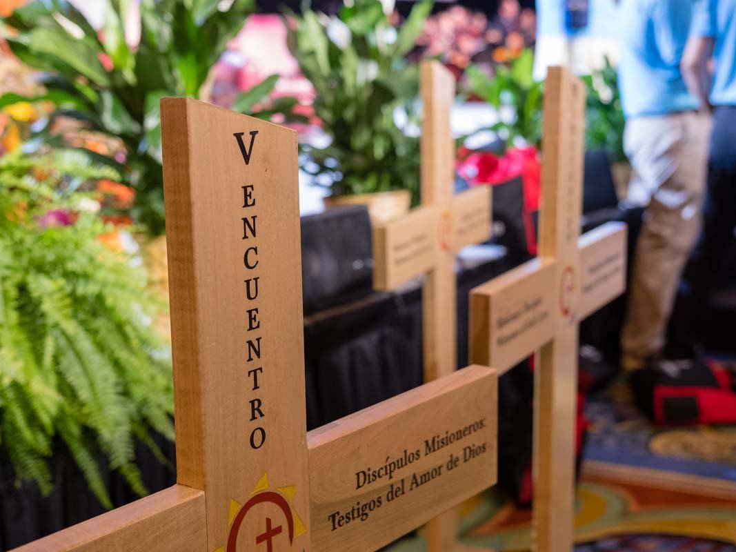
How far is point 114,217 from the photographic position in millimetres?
1836

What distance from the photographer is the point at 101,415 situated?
3.71 ft

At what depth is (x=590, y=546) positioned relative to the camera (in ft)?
6.36

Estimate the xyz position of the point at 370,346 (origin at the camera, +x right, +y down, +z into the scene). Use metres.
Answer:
(0.01, 0.15, 1.95)

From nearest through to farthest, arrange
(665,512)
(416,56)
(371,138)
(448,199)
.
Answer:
1. (448,199)
2. (665,512)
3. (371,138)
4. (416,56)

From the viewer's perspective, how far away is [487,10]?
19.1 feet

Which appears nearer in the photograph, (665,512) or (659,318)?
(665,512)

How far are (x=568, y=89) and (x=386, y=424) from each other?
26.4 inches

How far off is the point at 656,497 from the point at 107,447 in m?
1.51

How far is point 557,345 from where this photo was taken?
1.35 m

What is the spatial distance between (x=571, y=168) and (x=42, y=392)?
2.66 feet

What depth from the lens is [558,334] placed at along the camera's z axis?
1.34 metres

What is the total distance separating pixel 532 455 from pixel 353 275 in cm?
63

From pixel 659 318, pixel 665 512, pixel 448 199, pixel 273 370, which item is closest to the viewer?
pixel 273 370

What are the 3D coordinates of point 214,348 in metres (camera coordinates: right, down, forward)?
(-0.11, 0.05, 0.62)

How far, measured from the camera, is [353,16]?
2595 mm

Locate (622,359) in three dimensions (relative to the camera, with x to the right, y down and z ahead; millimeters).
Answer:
(946, 312, 3293)

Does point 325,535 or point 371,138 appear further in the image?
point 371,138

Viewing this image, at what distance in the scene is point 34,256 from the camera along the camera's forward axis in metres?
1.21

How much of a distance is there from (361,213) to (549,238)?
735 millimetres

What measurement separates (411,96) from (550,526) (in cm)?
142

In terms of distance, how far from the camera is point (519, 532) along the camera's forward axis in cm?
203

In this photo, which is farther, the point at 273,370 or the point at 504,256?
the point at 504,256
